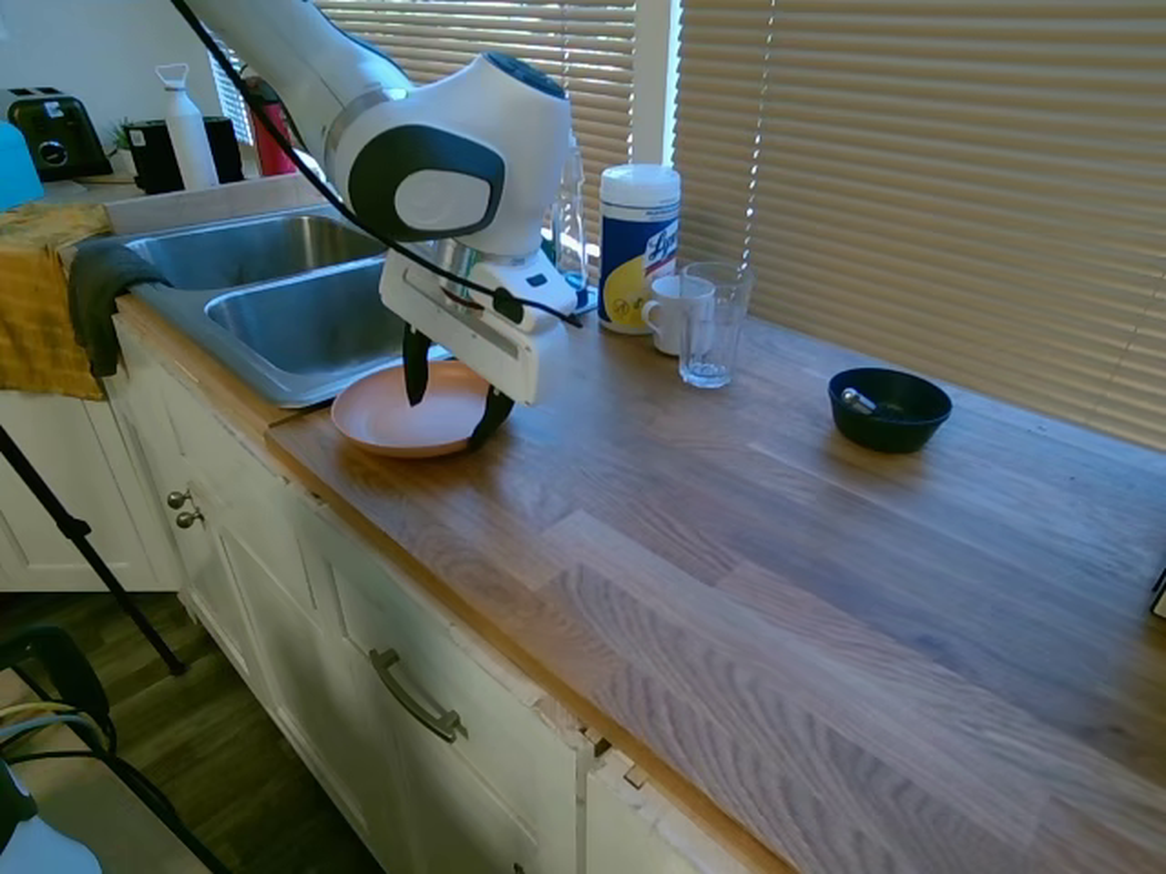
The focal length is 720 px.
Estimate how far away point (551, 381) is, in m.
0.617
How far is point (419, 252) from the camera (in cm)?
63.0
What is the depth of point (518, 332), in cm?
58.5
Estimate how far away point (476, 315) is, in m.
0.621
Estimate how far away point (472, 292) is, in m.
0.579
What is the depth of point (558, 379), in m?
0.627
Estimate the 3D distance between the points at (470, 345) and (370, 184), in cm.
19.2
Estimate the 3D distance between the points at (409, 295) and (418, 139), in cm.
21.3
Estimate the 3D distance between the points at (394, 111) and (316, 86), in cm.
8.9
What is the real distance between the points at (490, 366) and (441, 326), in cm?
6.2
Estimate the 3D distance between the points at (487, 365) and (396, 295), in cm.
11.7
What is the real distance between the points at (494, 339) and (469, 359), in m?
0.038
